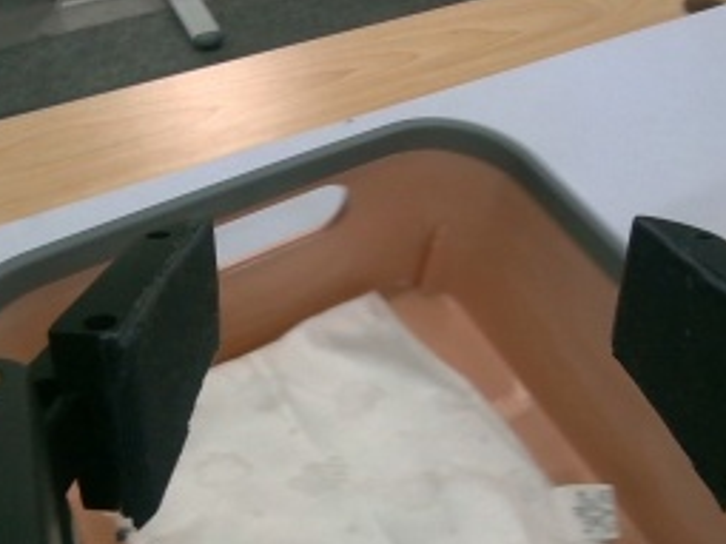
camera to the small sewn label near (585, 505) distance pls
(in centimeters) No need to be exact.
22 cm

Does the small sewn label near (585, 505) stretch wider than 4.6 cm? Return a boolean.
false

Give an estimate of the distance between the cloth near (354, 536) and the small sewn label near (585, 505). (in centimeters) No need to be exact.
9 cm

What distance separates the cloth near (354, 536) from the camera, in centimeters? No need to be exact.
19 cm

